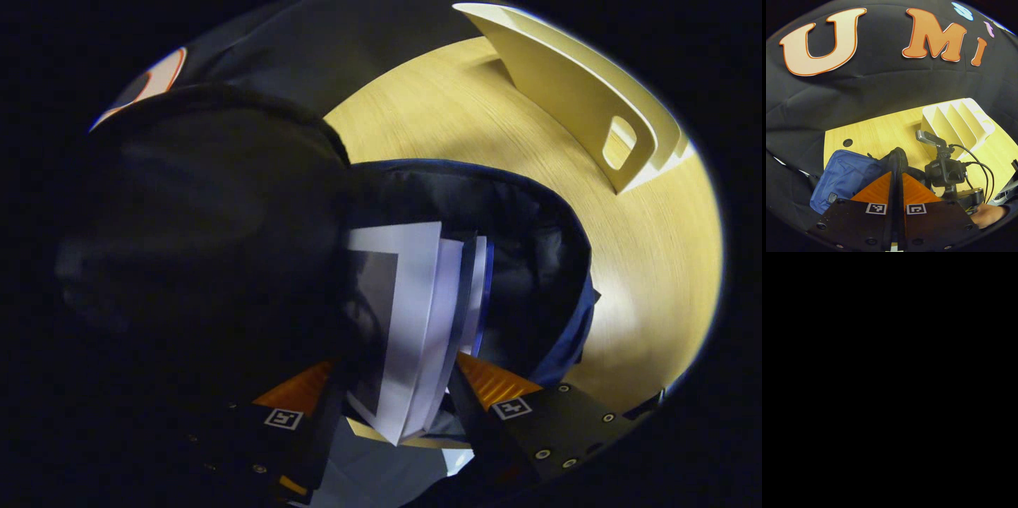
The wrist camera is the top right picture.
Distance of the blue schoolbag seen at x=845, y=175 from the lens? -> ~34.3 cm
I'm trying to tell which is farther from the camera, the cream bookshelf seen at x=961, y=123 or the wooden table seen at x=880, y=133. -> the wooden table
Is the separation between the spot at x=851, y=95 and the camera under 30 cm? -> no
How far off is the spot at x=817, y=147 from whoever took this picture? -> ~62.3 cm
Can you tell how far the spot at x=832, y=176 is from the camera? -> ~32.7 cm
